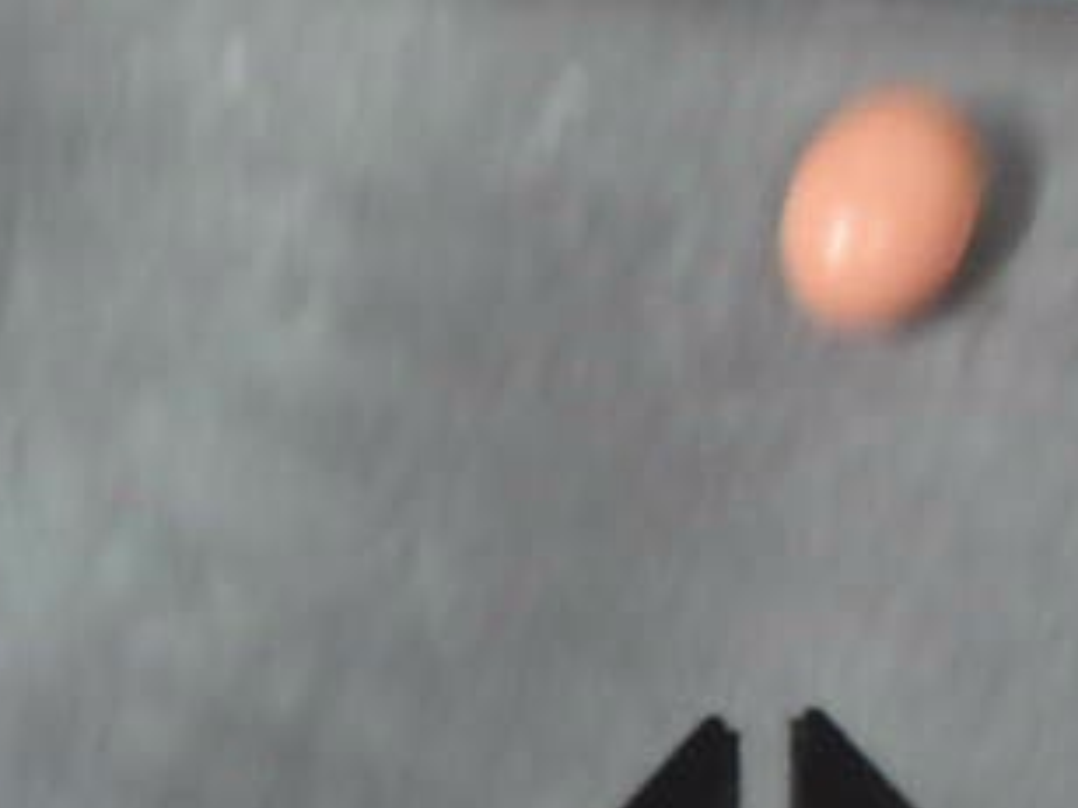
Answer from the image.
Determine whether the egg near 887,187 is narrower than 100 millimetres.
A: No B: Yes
B

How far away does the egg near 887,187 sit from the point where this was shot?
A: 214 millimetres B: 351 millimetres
B

